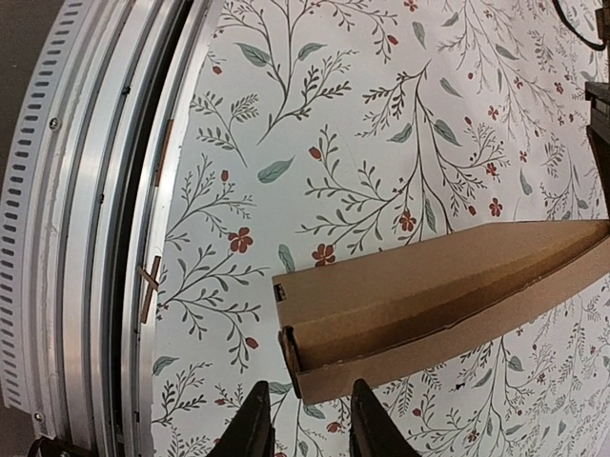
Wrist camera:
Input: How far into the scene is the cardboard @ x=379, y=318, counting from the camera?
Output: ~130 mm
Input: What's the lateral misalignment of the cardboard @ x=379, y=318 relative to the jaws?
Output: right 30 mm
